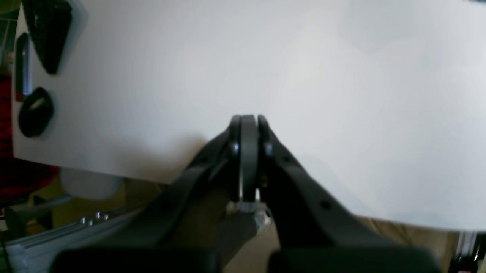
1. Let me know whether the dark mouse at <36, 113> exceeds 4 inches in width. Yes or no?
no
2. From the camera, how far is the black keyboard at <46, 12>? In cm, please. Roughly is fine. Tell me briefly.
In this image, the depth of the black keyboard at <46, 12> is roughly 30 centimeters.
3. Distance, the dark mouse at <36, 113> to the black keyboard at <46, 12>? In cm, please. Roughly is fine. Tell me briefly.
The dark mouse at <36, 113> and the black keyboard at <46, 12> are 15 centimeters apart.
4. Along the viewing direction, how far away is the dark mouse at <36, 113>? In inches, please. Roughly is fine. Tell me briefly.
The distance from the camera to the dark mouse at <36, 113> is 13 inches.
